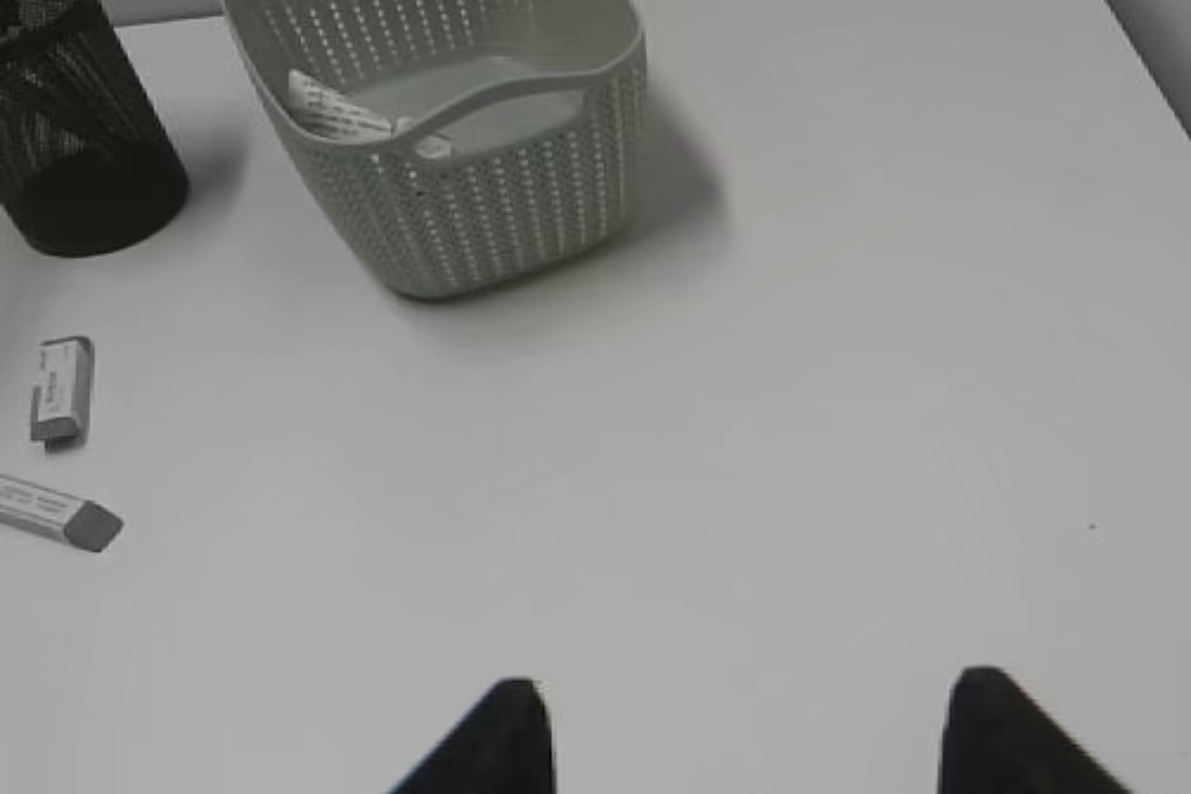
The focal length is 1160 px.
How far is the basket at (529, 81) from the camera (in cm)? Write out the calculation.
True size ≈ 13.4 cm
Opposite edges: (285, 145), (635, 145)
Size in pixels = 635 − 285 = 350 px
Distance = focal length × true size / size in pixels = 1160 × 13.4 / 350 = 44.4 cm
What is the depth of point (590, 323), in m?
0.488
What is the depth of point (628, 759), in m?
0.366
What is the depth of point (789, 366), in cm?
46.6
